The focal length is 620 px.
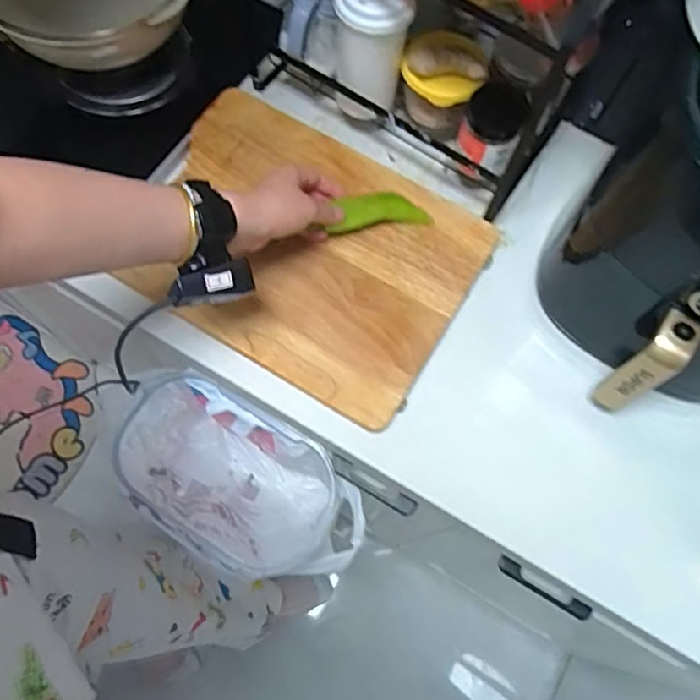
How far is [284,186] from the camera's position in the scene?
1.932ft

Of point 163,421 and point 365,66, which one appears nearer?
point 365,66

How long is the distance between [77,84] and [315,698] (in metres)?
1.328

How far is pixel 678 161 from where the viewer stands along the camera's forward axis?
1.592 feet

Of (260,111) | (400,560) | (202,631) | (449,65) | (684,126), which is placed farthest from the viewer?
(400,560)

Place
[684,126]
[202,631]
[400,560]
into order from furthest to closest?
[400,560], [202,631], [684,126]

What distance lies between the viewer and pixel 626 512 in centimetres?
65.4

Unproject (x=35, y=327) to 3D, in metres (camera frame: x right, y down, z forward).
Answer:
(-0.746, -0.053, 1.469)

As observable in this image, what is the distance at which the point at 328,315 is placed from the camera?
664 millimetres

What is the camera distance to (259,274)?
67.1 centimetres

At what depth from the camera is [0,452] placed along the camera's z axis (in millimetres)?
1399

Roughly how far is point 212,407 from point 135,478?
0.413 feet

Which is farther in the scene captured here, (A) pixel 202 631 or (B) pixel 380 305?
(A) pixel 202 631

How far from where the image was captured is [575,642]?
124.1 cm

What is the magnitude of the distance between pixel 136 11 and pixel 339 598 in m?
1.267

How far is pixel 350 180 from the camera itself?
72.8cm

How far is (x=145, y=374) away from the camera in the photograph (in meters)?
0.787

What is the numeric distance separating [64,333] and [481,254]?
1.108 meters

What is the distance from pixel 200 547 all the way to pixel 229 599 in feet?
1.469

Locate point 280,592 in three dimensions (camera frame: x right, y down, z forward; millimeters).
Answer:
(-141, 490, 1251)

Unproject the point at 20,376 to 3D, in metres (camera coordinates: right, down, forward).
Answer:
(-0.784, 0.063, 1.473)

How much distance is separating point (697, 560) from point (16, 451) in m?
1.357

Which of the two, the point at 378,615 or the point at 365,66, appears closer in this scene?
the point at 365,66
